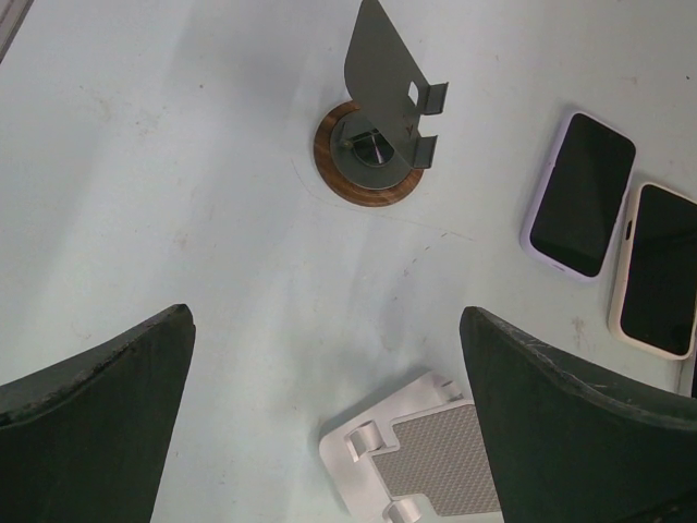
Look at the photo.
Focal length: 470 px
Input: Between the surface at [671, 167] and the empty white stand at pixel [432, 447], what's the distance? No need to be exact. Spell it out.
Output: thirty-eight centimetres
Input: Is the empty white stand at pixel [432, 447] at less than 60 centimetres from the camera?
Output: yes
Input: How far away does the surface at [234, 472] sit from the point where this was shot? No need to be exact. Spell it out.
Output: thirty-two centimetres
Input: depth check: the surface at [671, 167] beyond the surface at [178, 181]?
Output: yes
Input: What depth would a depth sensor at the camera report for the surface at [416, 342]? No need to be exact. Spell it out.
Output: thirty-seven centimetres
